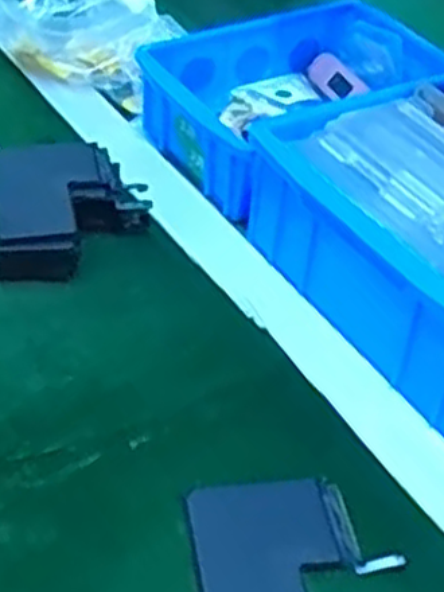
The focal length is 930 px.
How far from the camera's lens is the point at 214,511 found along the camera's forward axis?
16.39 inches

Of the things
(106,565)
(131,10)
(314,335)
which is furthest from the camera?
(131,10)

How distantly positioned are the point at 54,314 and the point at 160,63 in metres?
0.215

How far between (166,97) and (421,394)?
272mm

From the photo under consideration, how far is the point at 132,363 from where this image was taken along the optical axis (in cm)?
48.2

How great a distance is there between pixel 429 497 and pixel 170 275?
192 mm

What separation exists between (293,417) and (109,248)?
0.162 metres

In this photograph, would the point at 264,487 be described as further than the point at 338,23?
No

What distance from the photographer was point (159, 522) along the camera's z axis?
41.0cm

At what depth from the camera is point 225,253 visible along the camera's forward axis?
563mm

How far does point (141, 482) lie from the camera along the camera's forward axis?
42.6 centimetres

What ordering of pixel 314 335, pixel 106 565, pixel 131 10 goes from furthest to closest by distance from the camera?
pixel 131 10 → pixel 314 335 → pixel 106 565

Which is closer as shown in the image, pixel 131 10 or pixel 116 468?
pixel 116 468

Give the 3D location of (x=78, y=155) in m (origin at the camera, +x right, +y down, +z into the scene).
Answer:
(-0.087, -0.085, 0.553)

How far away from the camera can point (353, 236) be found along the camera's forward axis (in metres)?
0.470

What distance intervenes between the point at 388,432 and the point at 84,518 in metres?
0.153

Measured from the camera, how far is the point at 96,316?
1.663ft

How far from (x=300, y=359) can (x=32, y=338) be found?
0.141 meters

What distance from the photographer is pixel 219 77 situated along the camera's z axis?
0.667 meters

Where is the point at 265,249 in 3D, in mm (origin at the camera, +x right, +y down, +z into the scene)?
(26, -28, 557)

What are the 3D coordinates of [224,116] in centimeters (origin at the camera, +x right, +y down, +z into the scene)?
(0.1, -12.5, 64.1)

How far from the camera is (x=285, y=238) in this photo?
0.538m
